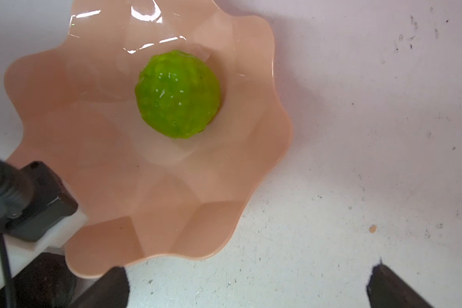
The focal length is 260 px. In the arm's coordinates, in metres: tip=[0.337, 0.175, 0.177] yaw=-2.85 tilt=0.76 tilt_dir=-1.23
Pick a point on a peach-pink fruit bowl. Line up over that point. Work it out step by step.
Peach-pink fruit bowl: at (174, 198)
Spot straight below the gripper: (255, 239)
Offset right in the picture ≈ -0.075 m
Offset up in the picture ≈ 0.037 m
Picture right, in the arm's axes = (cos(yaw), sin(yaw)) = (cos(-2.85), sin(-2.85)) = (-0.958, -0.287)
Picture up, in the arm's axes = (-sin(yaw), cos(yaw)) = (0.287, -0.958)
Move = offset right * picture right + offset up * picture up = -0.075 * (-0.958, -0.287) + 0.037 * (0.287, -0.958) = (0.082, -0.014) m
Goal = tip + move = (0.337, 0.175) + (0.082, -0.014) = (0.419, 0.161) m
Distance to move = sqrt(0.082^2 + (-0.014)^2) = 0.083 m
Lined up before moving (within 0.02 m)? 0.083 >= 0.02, so no
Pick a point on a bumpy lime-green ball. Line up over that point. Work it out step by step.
Bumpy lime-green ball: at (178, 94)
Spot straight below the gripper: (255, 239)
Offset right in the picture ≈ -0.060 m
Offset up in the picture ≈ 0.111 m
Picture right, in the arm's axes = (cos(yaw), sin(yaw)) = (cos(-2.85), sin(-2.85)) = (-0.958, -0.287)
Picture up, in the arm's axes = (-sin(yaw), cos(yaw)) = (0.287, -0.958)
Move = offset right * picture right + offset up * picture up = -0.060 * (-0.958, -0.287) + 0.111 * (0.287, -0.958) = (0.089, -0.089) m
Goal = tip + move = (0.337, 0.175) + (0.089, -0.089) = (0.426, 0.086) m
Distance to move = sqrt(0.089^2 + (-0.089)^2) = 0.126 m
Lined up before moving (within 0.02 m)? 0.126 >= 0.02, so no
